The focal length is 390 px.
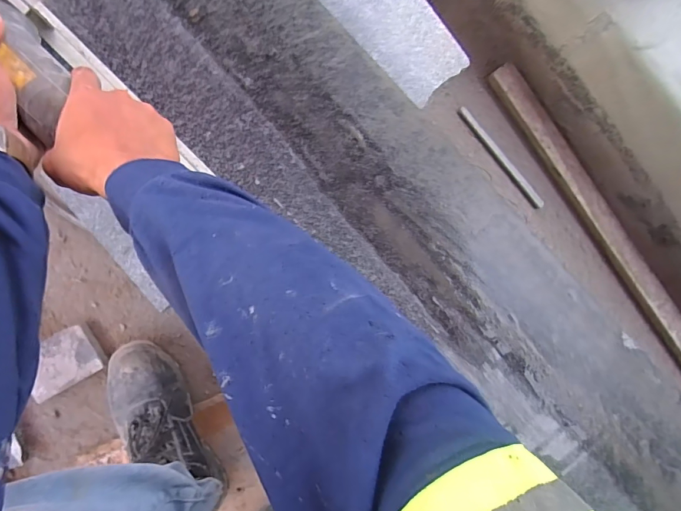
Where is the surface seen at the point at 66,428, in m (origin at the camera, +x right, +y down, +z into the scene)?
(-0.432, 0.272, 0.618)

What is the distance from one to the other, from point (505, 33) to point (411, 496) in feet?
2.244

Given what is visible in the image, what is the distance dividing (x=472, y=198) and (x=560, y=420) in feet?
0.891

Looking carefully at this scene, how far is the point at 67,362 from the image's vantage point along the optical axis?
60.2 cm

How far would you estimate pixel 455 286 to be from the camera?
17.13 inches

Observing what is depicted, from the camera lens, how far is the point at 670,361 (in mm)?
692

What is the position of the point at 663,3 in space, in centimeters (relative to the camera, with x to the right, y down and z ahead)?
(37.9, -29.6, 46.0)

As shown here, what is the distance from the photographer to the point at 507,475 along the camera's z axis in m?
0.149

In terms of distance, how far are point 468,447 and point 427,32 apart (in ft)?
1.444

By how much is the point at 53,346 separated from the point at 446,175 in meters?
0.623

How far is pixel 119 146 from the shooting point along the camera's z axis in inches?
10.73

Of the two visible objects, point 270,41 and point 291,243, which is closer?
point 291,243

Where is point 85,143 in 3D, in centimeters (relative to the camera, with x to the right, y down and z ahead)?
(-17.8, -7.8, 27.5)

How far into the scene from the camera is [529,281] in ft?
1.456

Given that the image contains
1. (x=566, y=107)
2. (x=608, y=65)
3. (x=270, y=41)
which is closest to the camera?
(x=270, y=41)

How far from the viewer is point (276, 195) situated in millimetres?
420

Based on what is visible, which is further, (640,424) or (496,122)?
(496,122)

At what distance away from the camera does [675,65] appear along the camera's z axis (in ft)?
1.540

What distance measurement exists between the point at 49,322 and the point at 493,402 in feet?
2.139

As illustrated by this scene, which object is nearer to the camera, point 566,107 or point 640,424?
point 640,424

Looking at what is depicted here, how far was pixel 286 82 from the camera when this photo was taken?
41.7 cm

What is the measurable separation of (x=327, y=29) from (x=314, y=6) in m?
0.027

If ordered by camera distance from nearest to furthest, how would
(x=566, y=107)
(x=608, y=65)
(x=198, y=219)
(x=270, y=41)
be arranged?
(x=198, y=219) → (x=270, y=41) → (x=608, y=65) → (x=566, y=107)
